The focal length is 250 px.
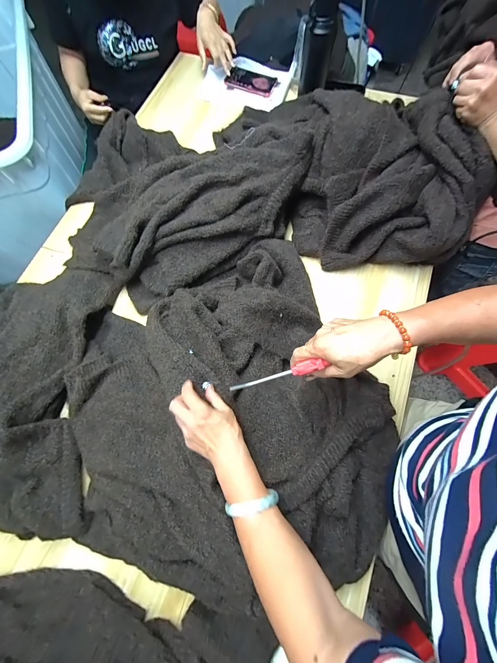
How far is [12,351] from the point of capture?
518 millimetres

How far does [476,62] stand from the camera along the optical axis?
1.550ft

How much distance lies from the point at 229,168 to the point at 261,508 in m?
0.651

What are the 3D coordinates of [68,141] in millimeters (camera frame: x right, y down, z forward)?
(-798, -843, 1124)

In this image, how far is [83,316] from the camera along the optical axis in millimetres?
535

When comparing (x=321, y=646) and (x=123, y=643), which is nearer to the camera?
(x=321, y=646)

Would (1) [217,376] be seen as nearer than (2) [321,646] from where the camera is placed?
No

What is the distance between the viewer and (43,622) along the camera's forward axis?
0.427 meters

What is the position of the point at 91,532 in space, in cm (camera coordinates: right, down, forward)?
(-29.0, 37.3, 46.9)

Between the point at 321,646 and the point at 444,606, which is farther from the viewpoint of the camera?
the point at 321,646

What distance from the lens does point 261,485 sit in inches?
13.08

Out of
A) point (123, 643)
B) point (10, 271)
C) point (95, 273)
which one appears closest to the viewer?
point (123, 643)

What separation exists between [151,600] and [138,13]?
146.5cm

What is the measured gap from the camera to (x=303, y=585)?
0.257 meters

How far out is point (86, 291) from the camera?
0.572 m

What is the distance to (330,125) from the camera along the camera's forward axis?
0.579m

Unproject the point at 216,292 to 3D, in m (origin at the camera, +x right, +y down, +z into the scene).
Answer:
(-0.072, -0.088, 0.568)

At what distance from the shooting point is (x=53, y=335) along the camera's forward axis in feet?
1.762

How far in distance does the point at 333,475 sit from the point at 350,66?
4.439ft

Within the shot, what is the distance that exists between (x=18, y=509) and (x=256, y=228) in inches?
27.65

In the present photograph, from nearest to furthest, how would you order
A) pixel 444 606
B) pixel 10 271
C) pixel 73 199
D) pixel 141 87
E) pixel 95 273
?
pixel 444 606, pixel 95 273, pixel 73 199, pixel 141 87, pixel 10 271

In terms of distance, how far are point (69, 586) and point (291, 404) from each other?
1.681 feet

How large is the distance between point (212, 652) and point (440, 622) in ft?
1.326
